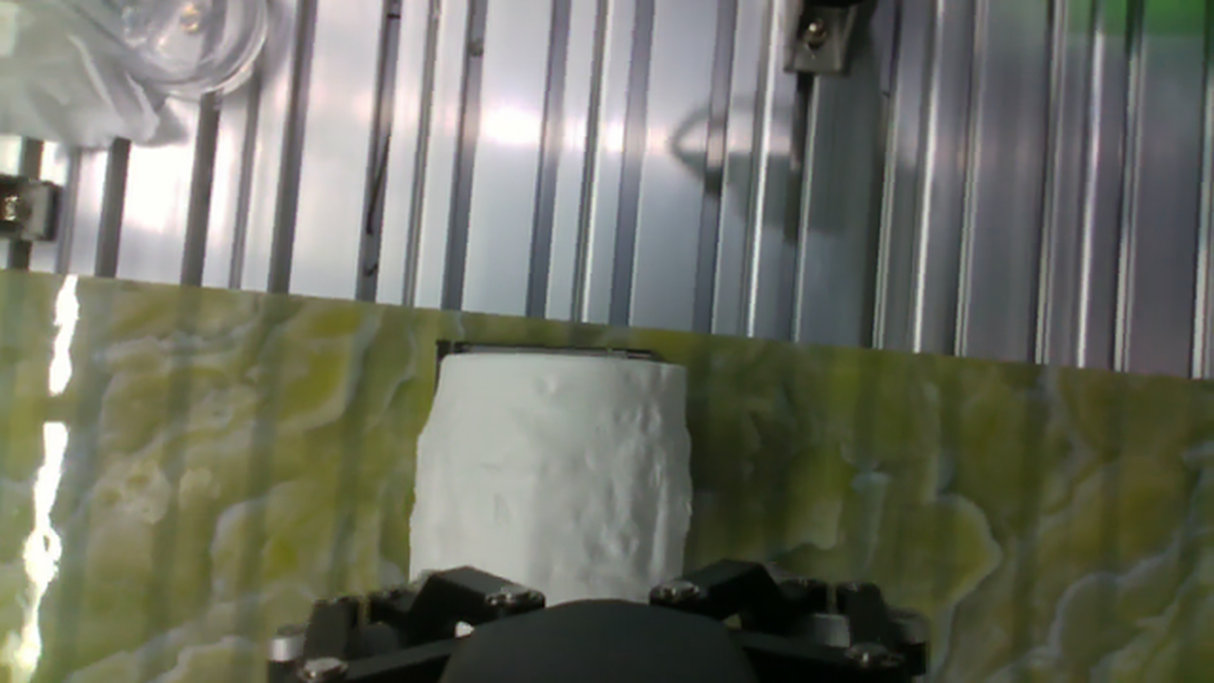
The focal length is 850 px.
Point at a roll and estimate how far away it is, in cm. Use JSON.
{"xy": [554, 444], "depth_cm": 26.5}
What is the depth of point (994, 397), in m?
0.391
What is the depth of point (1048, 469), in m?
0.390
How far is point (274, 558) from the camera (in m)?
0.369
